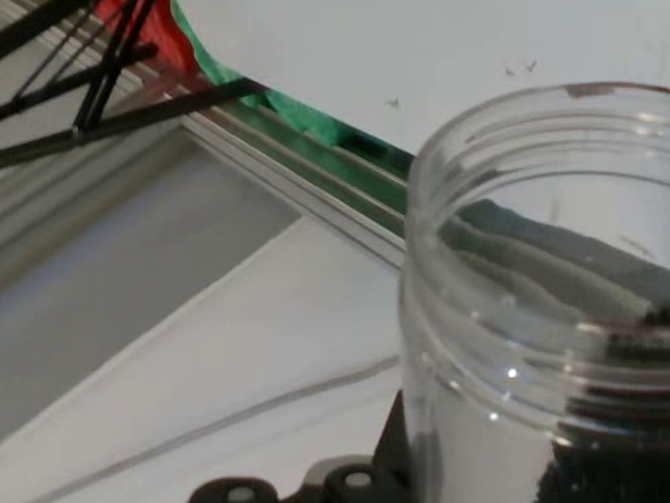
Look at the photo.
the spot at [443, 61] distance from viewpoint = 479 mm
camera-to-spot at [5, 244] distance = 1059 mm
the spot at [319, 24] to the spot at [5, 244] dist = 608 mm
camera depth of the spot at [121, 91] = 1198 mm
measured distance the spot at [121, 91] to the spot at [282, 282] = 451 mm
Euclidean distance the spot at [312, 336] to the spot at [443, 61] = 370 mm
